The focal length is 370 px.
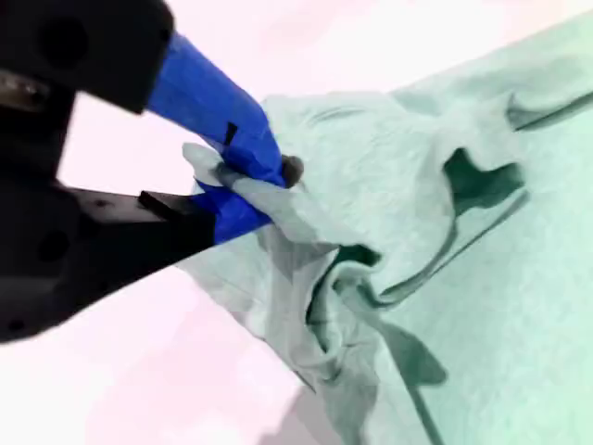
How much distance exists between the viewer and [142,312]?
0.622 ft

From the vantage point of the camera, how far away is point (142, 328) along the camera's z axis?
0.613 feet

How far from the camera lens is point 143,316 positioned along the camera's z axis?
18.9 cm
